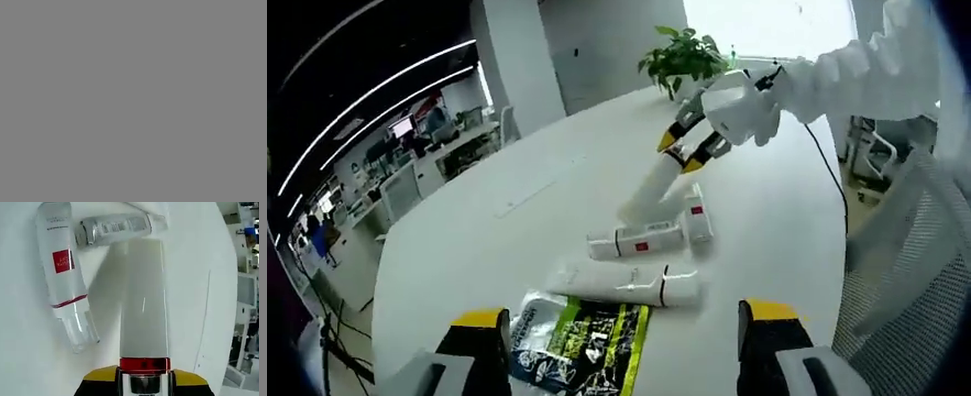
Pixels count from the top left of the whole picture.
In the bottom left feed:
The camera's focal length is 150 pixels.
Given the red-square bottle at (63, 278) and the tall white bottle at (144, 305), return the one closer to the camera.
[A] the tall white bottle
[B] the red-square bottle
B
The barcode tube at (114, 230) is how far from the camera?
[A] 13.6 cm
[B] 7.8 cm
A
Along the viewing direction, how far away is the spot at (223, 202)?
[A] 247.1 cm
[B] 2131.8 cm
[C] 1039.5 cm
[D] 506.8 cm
A
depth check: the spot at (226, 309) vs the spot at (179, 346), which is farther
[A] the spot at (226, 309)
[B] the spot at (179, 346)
A
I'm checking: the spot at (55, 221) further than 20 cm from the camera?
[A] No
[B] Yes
A
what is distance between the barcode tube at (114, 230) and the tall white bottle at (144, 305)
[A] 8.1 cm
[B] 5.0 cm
A
